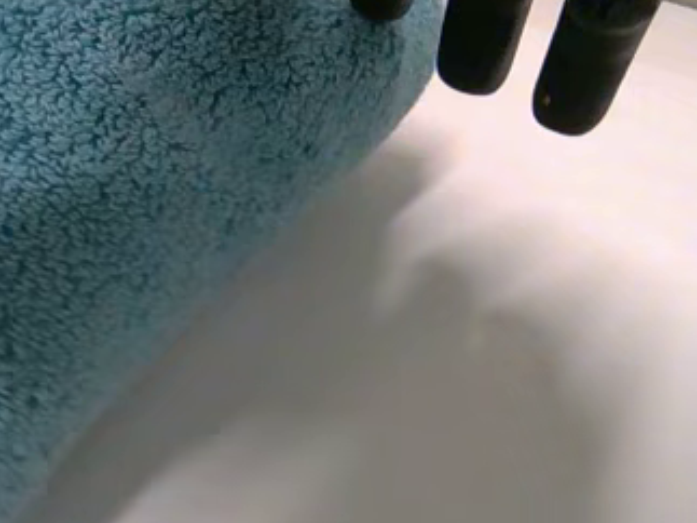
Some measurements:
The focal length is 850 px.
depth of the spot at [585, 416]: 25 centimetres.
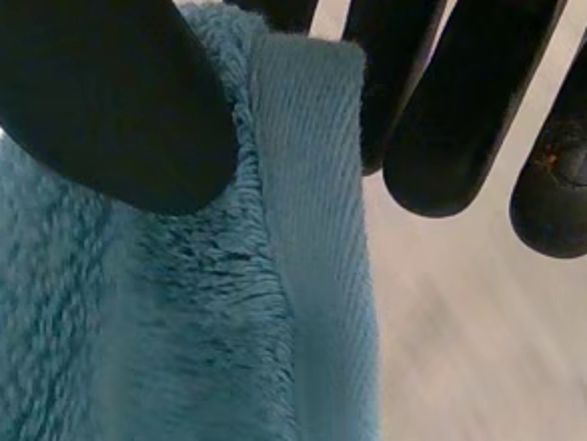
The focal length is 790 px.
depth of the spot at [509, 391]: 53 centimetres.
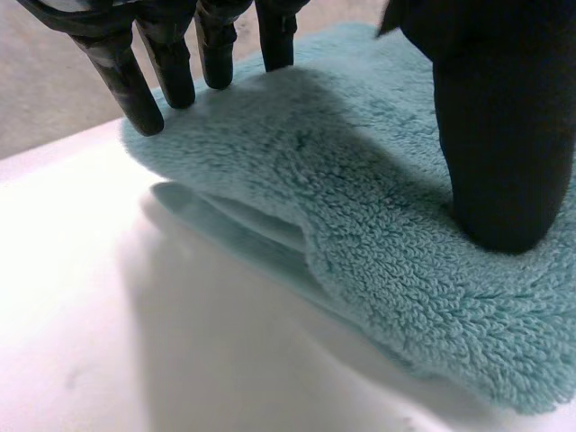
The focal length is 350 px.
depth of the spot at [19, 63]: 48 centimetres.
